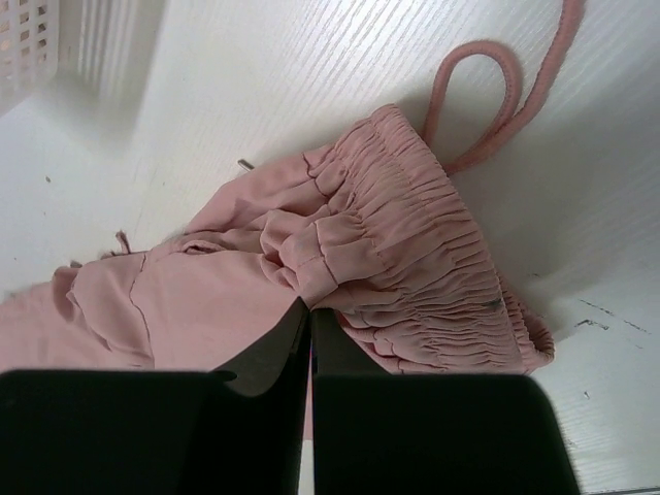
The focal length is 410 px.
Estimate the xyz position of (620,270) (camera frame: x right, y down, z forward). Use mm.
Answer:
(134, 8, 185)

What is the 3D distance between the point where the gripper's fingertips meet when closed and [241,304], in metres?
0.118

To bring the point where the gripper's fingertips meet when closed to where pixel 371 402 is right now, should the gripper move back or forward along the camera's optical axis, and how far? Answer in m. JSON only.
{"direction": "back", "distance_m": 0.117}

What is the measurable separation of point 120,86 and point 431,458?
0.293 metres

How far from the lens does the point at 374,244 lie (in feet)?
0.494

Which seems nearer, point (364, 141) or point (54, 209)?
point (364, 141)

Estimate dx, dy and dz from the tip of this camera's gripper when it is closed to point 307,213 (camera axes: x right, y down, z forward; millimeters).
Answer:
(-5, -36, 49)

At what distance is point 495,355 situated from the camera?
0.516 feet

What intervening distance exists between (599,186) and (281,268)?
0.481 feet

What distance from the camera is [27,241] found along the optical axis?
451 mm

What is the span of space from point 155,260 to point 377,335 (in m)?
0.231

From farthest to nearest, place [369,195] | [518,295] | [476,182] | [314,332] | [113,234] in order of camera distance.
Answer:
[113,234]
[518,295]
[476,182]
[369,195]
[314,332]

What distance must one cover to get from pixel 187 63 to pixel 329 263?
15.7 cm

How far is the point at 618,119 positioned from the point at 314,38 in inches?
5.19

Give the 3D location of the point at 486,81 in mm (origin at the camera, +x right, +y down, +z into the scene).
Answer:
(64, -71, 166)

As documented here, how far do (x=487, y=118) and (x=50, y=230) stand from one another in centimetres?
43.0

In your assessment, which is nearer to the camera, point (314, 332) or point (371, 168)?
point (314, 332)

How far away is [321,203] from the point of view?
0.194m

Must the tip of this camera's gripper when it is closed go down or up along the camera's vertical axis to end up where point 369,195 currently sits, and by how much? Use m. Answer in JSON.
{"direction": "up", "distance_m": 0.040}

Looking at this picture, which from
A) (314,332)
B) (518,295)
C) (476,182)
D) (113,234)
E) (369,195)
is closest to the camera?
(314,332)

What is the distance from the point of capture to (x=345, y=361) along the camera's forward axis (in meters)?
0.084

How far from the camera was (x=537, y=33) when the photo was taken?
0.149 m

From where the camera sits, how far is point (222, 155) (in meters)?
0.251

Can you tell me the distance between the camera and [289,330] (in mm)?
103

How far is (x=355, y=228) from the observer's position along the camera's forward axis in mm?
156

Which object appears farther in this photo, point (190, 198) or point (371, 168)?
point (190, 198)

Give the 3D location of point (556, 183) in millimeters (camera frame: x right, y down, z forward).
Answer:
(99, -31, 176)
